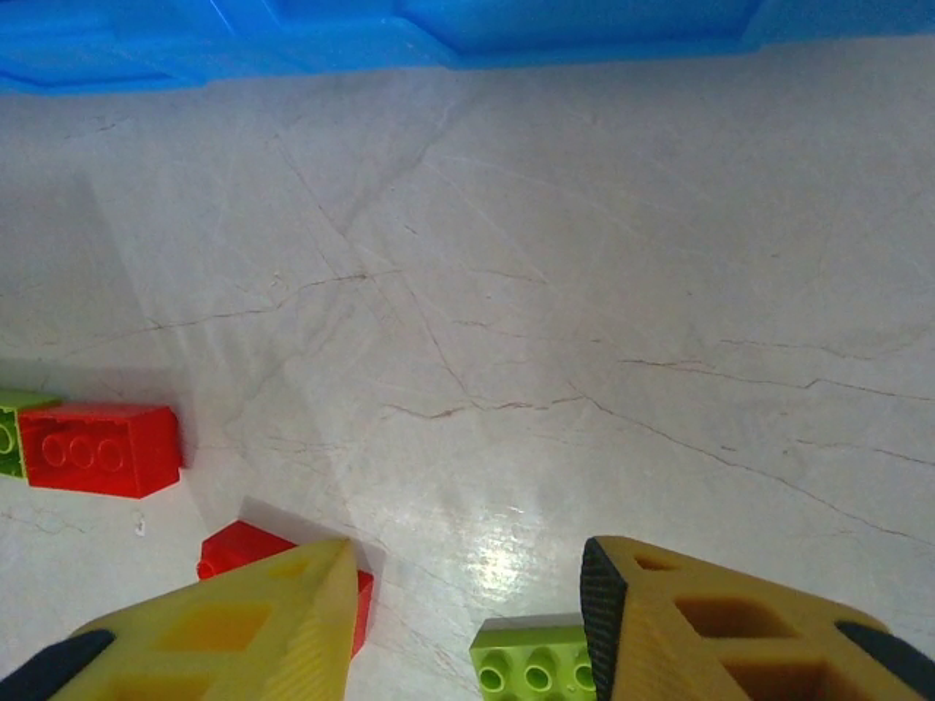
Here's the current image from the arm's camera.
Operator: fingertips to the lime-green lego at (533,663) under 5 cm?
(1) No
(2) Yes
Robot: 1
Operator: fingertips to the red lego at (102,449) under 30 cm?
(1) Yes
(2) No
Robot: 1
